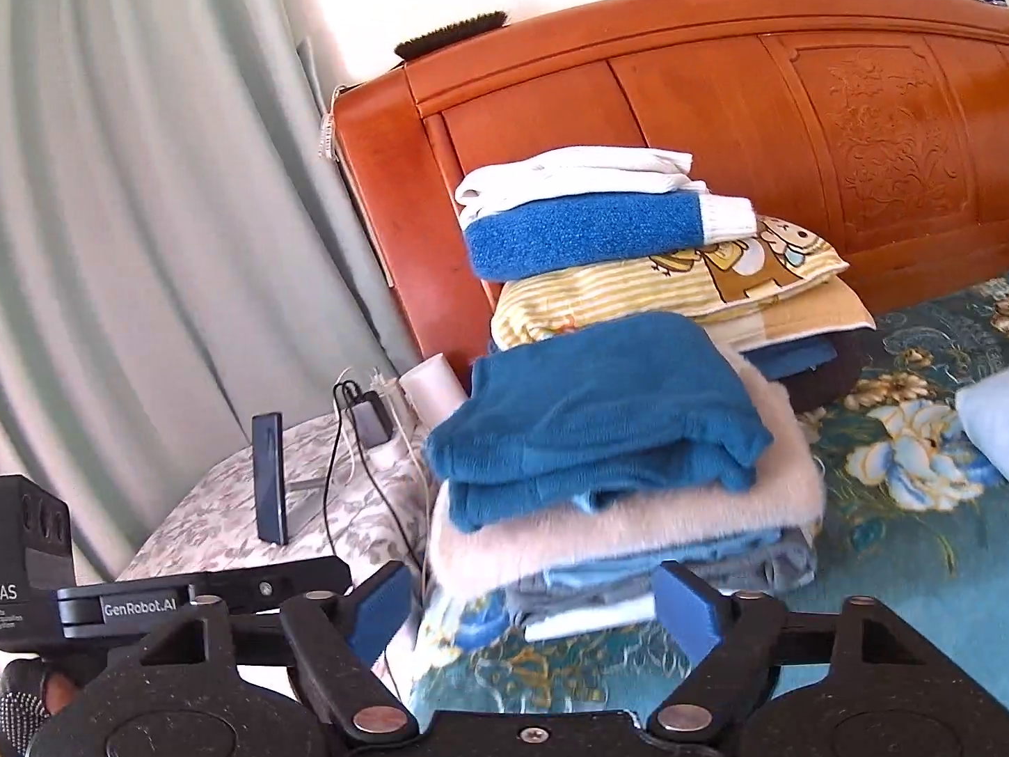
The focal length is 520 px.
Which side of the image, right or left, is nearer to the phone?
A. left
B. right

A

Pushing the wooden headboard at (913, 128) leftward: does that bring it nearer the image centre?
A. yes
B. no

A

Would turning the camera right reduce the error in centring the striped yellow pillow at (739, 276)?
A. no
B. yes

B

